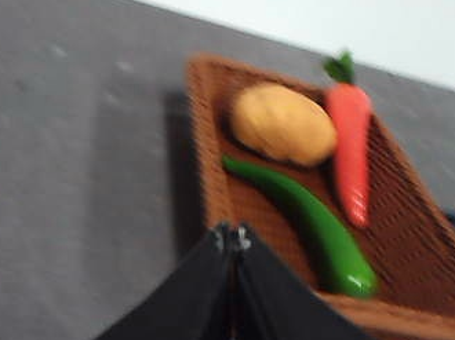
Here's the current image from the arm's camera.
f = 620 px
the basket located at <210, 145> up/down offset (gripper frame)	Down: 9 centimeters
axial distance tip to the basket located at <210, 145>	28 centimeters
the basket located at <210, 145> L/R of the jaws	Left
